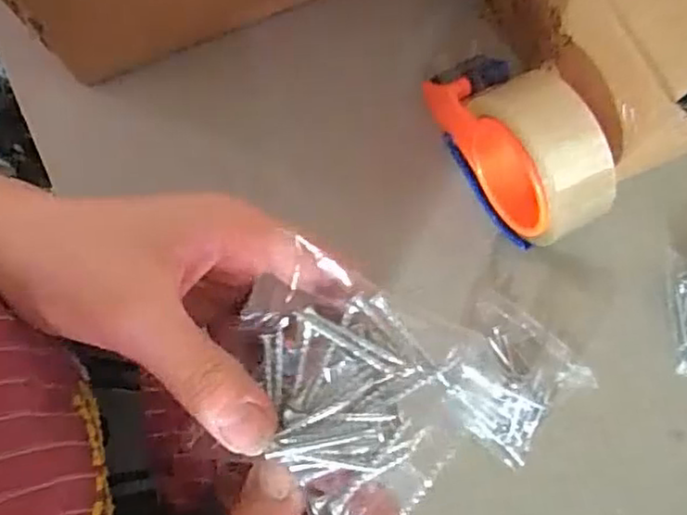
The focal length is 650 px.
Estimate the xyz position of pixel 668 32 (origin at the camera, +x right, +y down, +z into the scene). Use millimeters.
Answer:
(168, -116, 335)

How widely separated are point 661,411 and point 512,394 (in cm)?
10.7

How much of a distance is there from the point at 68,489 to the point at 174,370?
51mm

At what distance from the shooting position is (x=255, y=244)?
22.8 cm

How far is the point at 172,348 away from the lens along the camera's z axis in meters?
0.208

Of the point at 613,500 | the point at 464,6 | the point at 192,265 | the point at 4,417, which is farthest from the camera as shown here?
the point at 464,6

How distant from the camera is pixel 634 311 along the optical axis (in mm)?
444

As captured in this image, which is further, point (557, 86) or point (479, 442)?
point (479, 442)

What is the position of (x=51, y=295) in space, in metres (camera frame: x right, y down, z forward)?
(-0.093, 0.012, 0.210)

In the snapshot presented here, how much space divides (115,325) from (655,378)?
36.9cm

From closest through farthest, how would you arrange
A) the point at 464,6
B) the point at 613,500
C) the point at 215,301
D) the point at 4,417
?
the point at 4,417 < the point at 215,301 < the point at 613,500 < the point at 464,6

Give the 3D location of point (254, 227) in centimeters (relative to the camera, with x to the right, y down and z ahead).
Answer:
(-3.1, -1.1, 23.0)

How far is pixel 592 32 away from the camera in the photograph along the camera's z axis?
1.264 ft

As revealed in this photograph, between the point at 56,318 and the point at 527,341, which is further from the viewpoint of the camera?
the point at 527,341

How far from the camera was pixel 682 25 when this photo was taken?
32.3 centimetres

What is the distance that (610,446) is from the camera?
1.408 feet

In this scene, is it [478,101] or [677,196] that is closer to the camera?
[478,101]

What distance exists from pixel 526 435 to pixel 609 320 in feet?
0.327

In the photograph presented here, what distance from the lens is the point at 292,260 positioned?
0.232 meters

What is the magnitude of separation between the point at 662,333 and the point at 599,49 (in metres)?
0.195

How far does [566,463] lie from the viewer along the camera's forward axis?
42.7 cm

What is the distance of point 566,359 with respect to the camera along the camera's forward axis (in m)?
0.419

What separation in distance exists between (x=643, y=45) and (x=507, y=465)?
0.267 metres
